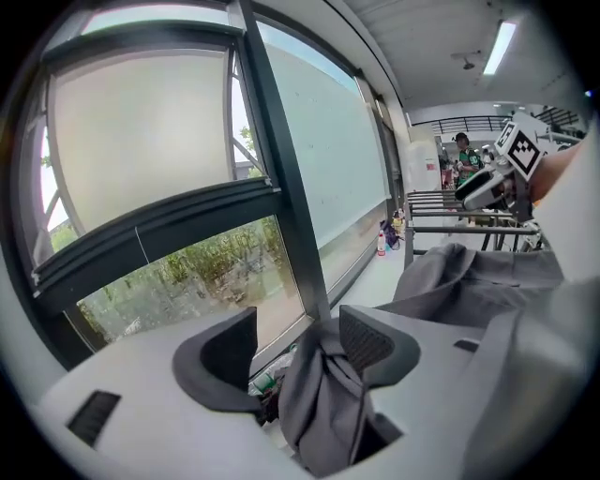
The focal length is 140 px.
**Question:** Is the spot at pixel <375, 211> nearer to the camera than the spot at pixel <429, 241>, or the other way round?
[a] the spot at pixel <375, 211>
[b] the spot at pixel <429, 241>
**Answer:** [b]

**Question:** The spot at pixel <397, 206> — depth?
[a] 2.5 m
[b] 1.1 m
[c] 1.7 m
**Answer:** [c]

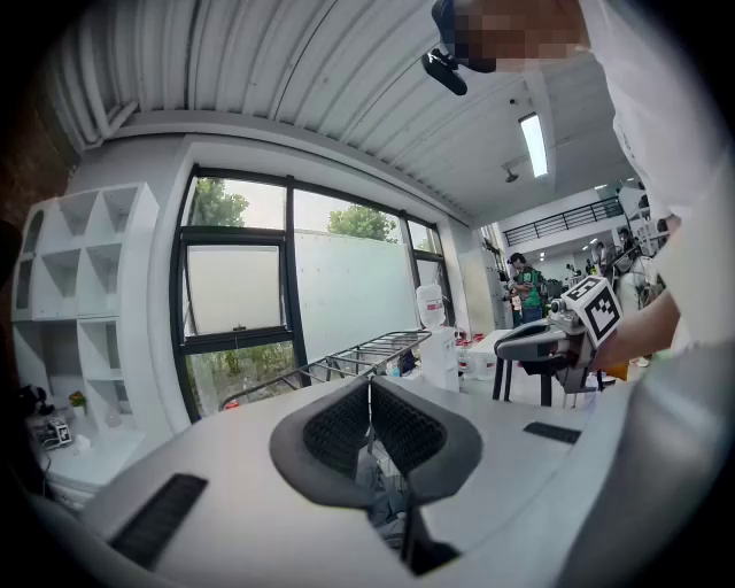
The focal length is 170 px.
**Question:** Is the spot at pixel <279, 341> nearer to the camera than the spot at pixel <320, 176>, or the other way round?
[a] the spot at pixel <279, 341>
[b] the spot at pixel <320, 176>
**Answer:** [a]

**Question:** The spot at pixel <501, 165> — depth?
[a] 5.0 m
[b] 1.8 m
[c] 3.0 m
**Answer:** [b]

